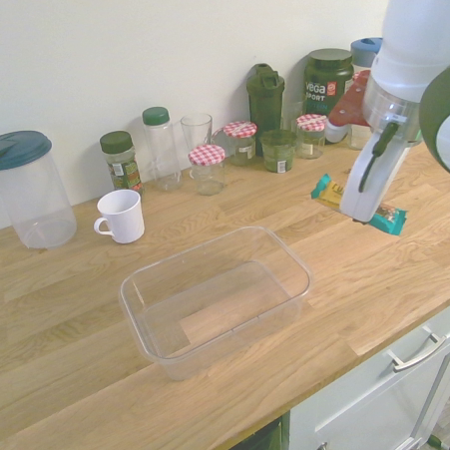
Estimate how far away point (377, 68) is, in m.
0.36
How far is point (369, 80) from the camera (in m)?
0.38
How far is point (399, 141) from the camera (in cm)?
38.8
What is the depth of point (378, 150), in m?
0.36
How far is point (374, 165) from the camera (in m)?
0.37
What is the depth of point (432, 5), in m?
0.29
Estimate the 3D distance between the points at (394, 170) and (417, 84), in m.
0.10
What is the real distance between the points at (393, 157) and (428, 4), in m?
0.13
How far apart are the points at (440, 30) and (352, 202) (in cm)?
16.8
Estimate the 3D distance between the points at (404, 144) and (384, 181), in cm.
4.7
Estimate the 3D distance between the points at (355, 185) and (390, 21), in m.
0.14
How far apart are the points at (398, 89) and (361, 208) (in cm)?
11.8
